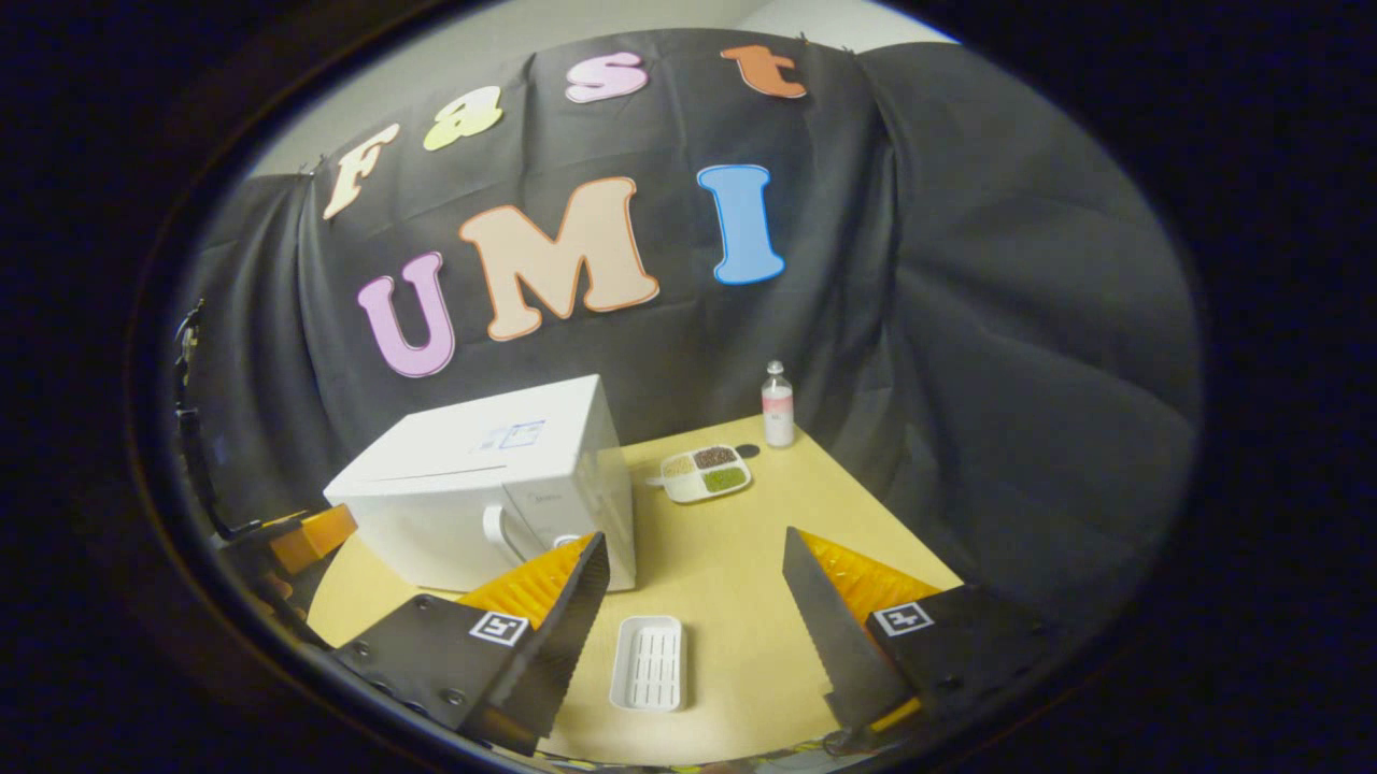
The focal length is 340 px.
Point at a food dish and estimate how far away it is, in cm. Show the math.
Position in the image: (706, 472)
Opposite edges: (659, 484), (746, 464)
Size in pixels = sqrt((746 - 659)^2 + (484 - 464)^2) = 89 px
Real size: about 16.1 cm
Distance from the camera = focal length * real size / size in pixels = 340 * 16.1 / 89 = 61.5 cm
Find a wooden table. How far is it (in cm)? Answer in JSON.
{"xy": [733, 558], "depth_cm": 41.6}
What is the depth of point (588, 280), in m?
0.599
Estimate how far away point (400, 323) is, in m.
0.552
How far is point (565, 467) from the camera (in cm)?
29.3
